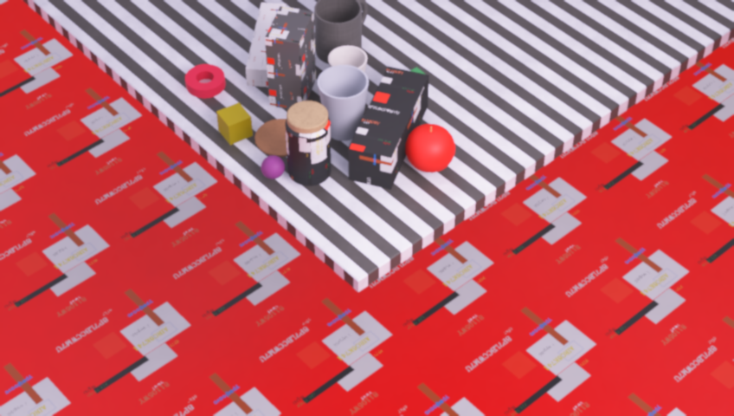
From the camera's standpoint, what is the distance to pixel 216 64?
8.474 feet

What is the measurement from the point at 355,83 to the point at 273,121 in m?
0.163

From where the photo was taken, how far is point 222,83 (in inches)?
99.39

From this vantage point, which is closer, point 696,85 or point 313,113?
point 313,113

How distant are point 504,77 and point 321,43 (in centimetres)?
33.6

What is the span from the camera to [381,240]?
228.5 cm

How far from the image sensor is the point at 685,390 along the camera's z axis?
10.334 ft

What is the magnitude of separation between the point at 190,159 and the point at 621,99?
1456 mm

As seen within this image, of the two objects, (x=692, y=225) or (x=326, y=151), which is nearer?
(x=326, y=151)

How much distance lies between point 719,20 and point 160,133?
1.611 metres

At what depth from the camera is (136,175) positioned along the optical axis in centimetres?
361.5

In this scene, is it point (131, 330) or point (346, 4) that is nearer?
point (346, 4)

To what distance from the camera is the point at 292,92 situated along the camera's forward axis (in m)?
2.467

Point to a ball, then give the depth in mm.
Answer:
[273,167], 2352 mm

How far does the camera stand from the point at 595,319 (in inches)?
129.51

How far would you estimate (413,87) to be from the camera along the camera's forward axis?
7.956ft

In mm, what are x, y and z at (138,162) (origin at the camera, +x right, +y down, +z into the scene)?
(-590, -117, 3647)

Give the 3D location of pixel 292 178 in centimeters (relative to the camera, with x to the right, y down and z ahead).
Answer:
(-12.4, -5.0, 236.5)
